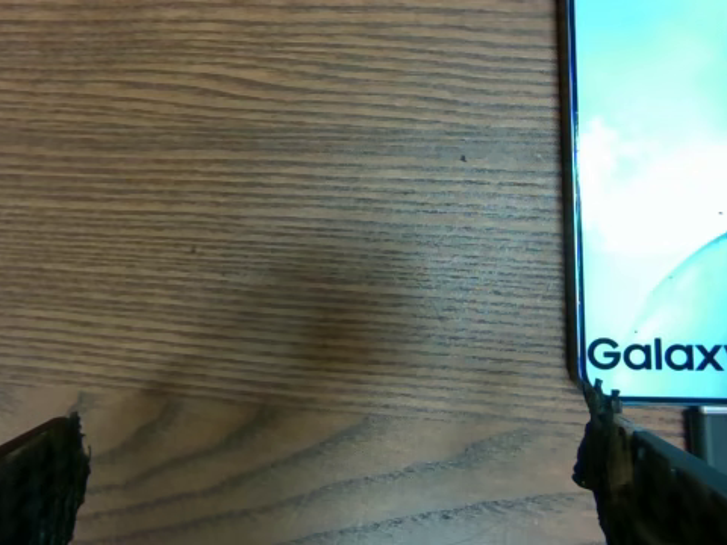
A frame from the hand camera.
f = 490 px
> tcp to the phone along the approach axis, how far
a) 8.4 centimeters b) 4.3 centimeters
a)
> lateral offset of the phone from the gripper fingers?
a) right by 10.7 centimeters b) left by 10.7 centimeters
a)
